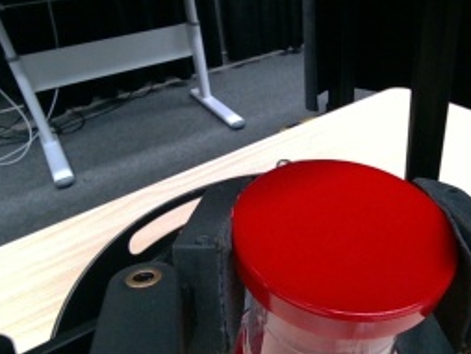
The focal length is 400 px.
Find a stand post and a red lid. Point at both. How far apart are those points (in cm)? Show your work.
Stand post: at (431, 71), depth: about 22.5 cm
Red lid: at (343, 234), depth: about 8.1 cm
Gap across the image: about 10.0 cm
Depth gap = 22.5 - 8.1 = 14.4 cm
Total distance = sqrt(gap across the image^2 + depth gap^2) = sqrt(10.0^2 + 14.4^2) = 17.5 cm
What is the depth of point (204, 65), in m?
1.906
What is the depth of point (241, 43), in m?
2.456
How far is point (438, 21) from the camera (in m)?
0.209
